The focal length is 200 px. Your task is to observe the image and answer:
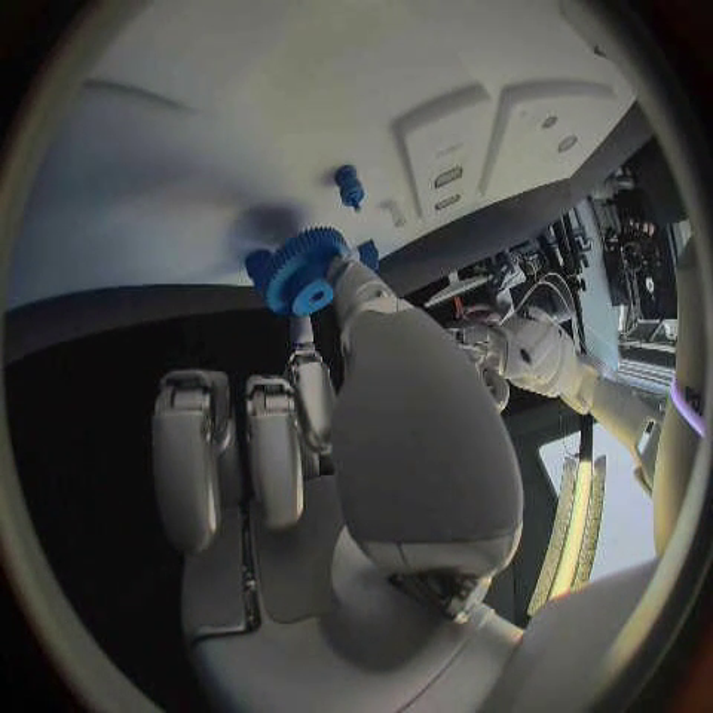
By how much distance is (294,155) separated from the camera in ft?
0.237

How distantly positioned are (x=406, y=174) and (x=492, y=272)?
1.503m

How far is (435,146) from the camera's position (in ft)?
0.267

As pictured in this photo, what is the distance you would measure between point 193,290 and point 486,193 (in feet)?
0.910

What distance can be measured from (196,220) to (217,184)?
0.023m

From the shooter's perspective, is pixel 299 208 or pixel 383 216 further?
pixel 383 216

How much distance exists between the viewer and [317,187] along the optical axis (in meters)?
0.098

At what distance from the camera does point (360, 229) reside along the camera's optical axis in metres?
0.162

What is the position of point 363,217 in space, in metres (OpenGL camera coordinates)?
(0.010, 0.089, -0.145)

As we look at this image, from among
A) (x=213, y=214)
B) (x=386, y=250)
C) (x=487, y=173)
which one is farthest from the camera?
(x=386, y=250)

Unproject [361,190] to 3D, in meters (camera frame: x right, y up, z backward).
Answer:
(0.006, 0.073, -0.095)

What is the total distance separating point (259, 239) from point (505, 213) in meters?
0.314

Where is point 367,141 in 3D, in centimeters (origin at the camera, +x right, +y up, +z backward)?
(0.8, 8.6, -7.8)

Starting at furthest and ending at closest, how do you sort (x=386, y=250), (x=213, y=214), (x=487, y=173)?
(x=386, y=250) > (x=487, y=173) > (x=213, y=214)

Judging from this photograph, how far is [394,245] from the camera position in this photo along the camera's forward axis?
222 mm

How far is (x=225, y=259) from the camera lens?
0.120m

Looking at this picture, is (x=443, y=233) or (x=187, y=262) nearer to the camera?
(x=187, y=262)

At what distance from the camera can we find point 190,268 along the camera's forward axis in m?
0.107

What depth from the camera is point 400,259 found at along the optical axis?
282 millimetres

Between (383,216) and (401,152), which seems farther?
(383,216)

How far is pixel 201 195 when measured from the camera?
2.57 inches

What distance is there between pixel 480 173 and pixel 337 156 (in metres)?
0.116

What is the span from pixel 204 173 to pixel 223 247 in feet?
0.181
